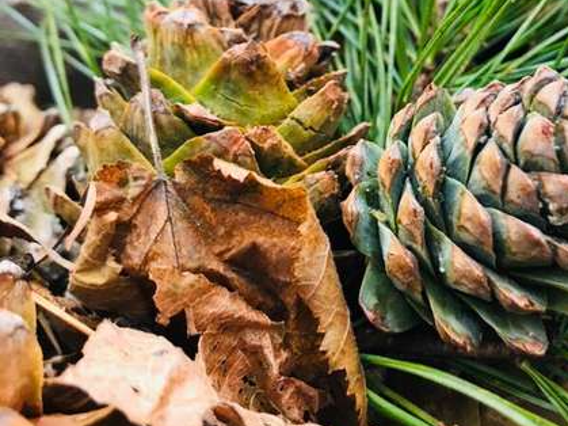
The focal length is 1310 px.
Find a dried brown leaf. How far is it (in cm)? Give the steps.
Position in the image: (145, 383)
Edges: (84, 345), (204, 419)
Size in pixels = sqrt((204 - 84)**2 + (419 - 345)**2) = 141 px
Actual size ~ 3.7 cm
Depth = focal length * actual size / size in pixels = 1310 * 3.7 / 141 = 34.4 cm
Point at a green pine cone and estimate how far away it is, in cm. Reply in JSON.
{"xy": [500, 208], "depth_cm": 38.4}
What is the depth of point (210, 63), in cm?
43.4
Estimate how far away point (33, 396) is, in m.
0.349
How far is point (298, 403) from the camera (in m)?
0.384
